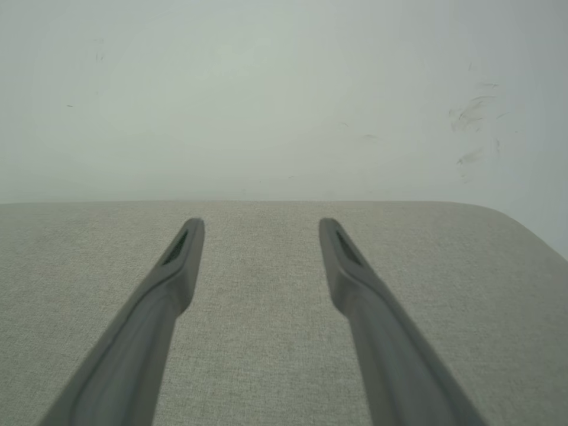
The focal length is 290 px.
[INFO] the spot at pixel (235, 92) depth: 57.1 cm
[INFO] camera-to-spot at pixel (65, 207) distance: 51.0 cm
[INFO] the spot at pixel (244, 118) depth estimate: 59.4 cm
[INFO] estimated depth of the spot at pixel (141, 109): 58.9 cm
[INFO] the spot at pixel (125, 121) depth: 60.2 cm
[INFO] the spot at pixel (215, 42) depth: 52.8 cm
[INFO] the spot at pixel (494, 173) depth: 63.6 cm
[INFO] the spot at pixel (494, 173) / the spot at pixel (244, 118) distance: 54.1 cm
